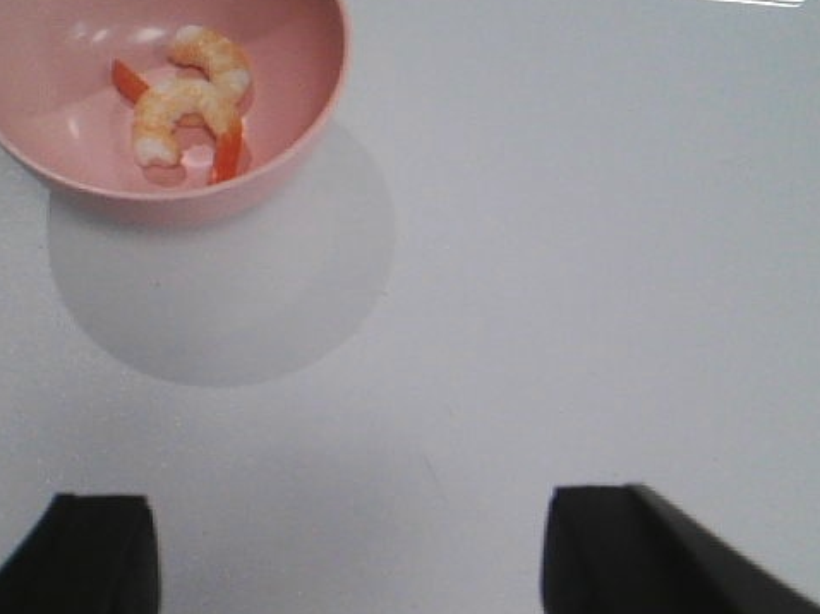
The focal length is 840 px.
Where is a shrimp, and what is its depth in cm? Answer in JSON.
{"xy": [196, 45], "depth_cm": 34.6}
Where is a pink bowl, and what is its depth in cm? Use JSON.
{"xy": [71, 2], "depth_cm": 32.9}
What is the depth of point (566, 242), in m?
0.34
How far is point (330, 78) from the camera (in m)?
0.31
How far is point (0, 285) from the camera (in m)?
0.32
